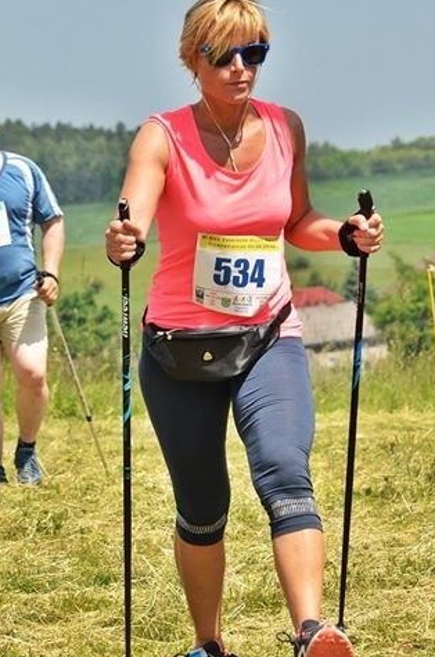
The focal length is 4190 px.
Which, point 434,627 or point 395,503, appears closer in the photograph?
point 434,627

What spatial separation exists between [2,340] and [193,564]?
9890 mm

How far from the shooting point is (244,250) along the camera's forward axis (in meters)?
12.5

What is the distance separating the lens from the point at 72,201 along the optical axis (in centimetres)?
4491

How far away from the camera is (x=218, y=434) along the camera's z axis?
12904 mm

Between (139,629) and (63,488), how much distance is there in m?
6.97

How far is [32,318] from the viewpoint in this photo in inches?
898

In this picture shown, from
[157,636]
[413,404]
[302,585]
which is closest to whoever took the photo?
[302,585]

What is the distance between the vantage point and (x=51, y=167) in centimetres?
4670

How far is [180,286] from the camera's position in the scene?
1263cm

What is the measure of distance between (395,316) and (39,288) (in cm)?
1616

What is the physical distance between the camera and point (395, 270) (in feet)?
136

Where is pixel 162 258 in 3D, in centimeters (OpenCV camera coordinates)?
(-17, -21, 1277)

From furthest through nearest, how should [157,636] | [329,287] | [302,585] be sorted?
1. [329,287]
2. [157,636]
3. [302,585]

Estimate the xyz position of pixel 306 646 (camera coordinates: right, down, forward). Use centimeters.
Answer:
(25, 90, 1194)

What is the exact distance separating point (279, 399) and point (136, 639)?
316 centimetres

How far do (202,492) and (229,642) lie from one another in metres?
2.48

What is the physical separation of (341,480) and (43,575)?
16.8ft

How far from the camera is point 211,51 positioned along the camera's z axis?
492 inches

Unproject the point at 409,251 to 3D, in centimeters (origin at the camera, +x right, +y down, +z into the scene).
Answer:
(208, -83, 4546)

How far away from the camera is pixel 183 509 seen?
13.1m

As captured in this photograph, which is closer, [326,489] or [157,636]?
[157,636]

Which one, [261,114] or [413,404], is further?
[413,404]
